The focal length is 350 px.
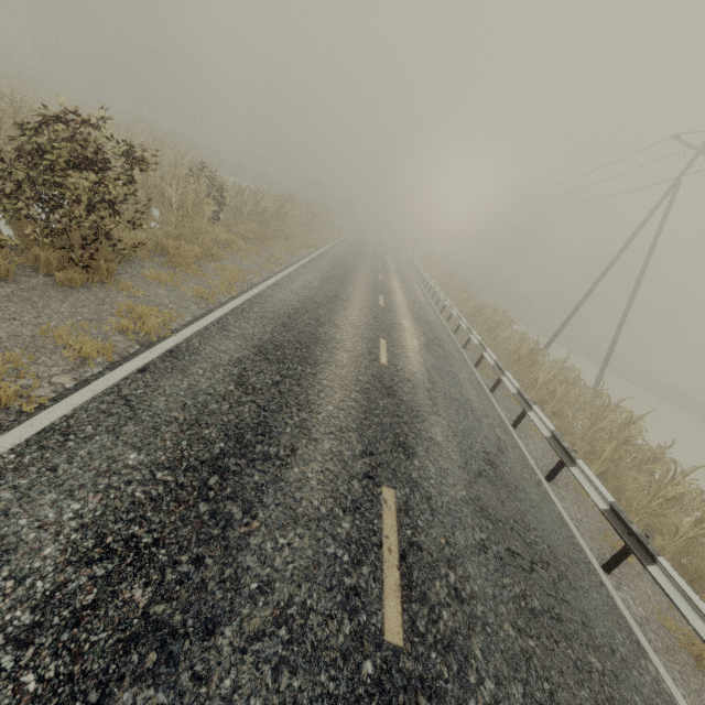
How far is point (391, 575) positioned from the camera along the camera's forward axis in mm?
3412

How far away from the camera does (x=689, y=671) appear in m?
4.52

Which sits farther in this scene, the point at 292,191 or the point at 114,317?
the point at 292,191

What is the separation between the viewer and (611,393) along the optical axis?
28.8m

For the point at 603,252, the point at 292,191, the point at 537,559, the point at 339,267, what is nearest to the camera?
the point at 537,559

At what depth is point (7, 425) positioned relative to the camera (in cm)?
321

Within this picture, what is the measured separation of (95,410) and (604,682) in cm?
586

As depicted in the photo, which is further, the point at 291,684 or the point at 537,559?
the point at 537,559

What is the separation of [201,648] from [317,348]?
548 cm

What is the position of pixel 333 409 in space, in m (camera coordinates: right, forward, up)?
(-0.31, 5.58, -0.90)

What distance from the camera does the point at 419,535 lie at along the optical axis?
13.2ft

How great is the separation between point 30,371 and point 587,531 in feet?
28.8

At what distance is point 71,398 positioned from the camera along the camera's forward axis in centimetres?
369

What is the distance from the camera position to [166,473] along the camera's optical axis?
3.35 metres

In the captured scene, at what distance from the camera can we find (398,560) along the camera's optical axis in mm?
3605

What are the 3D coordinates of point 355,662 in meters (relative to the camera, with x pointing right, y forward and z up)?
(0.02, 2.63, -2.31)

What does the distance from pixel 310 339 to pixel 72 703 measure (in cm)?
618

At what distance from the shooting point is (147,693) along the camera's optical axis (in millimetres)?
2035

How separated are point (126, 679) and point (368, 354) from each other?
684 centimetres

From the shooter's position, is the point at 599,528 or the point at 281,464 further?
the point at 599,528

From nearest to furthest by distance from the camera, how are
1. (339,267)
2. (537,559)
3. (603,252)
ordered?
(537,559) < (339,267) < (603,252)

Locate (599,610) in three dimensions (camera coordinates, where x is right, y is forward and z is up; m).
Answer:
(3.12, 4.45, -3.26)
